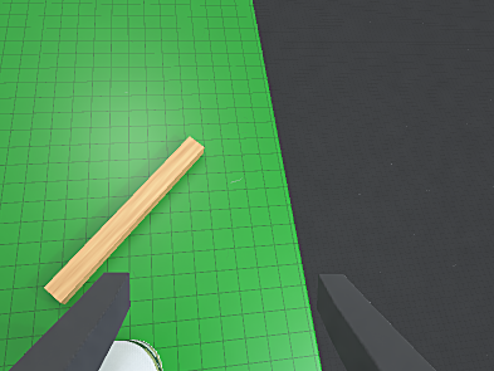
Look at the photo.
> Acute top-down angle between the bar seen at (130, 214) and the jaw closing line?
53 deg
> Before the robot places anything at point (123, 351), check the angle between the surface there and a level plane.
63 deg
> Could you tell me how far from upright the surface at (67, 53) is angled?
90 deg
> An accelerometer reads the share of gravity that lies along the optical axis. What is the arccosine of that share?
24 deg
